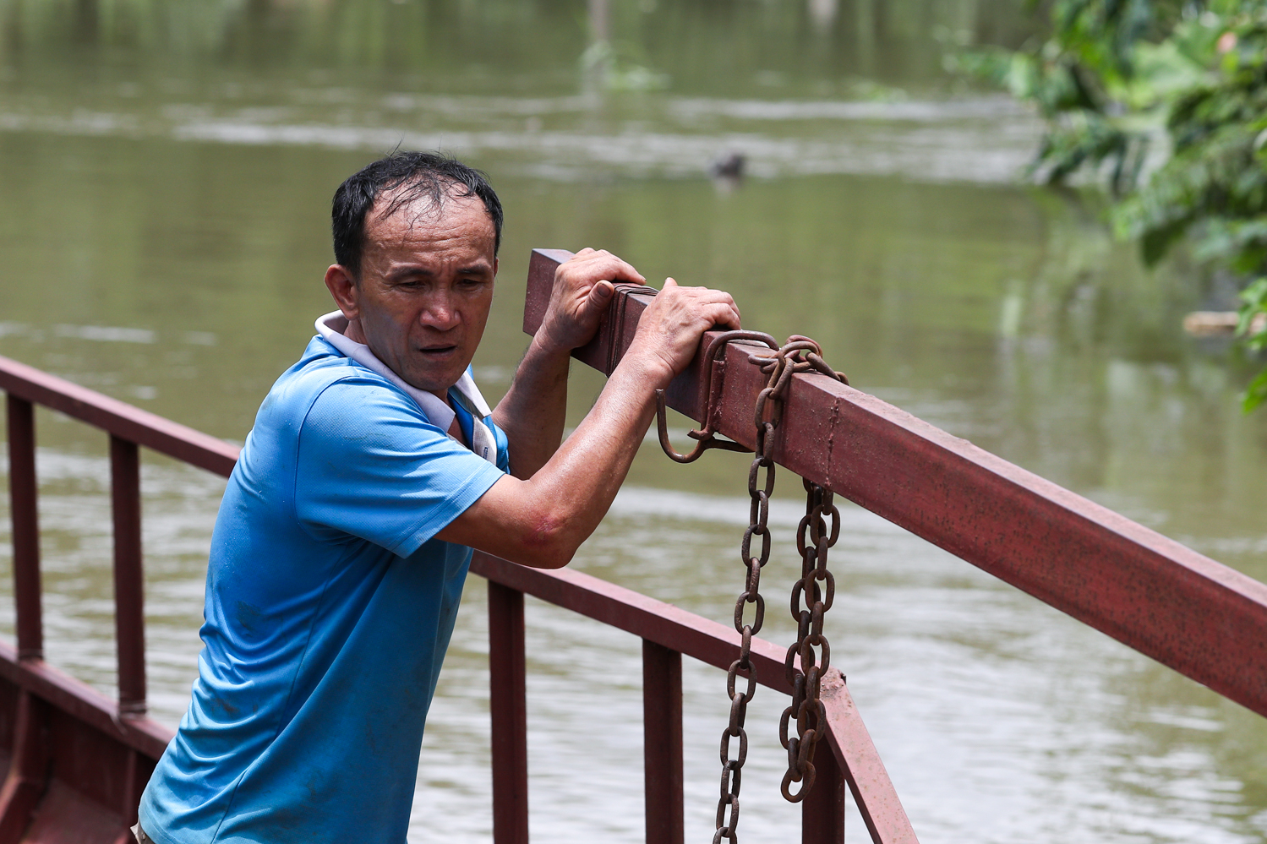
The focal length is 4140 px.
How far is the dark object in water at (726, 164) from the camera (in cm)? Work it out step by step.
Edge pixels: (710, 166), (746, 166)
Real span ≈ 15.8 cm
Span in the image = 746 − 710 = 36 px
Depth = focal length × real span ÷ span in the image = 4140 × 15.8 ÷ 36 = 1817.0 cm
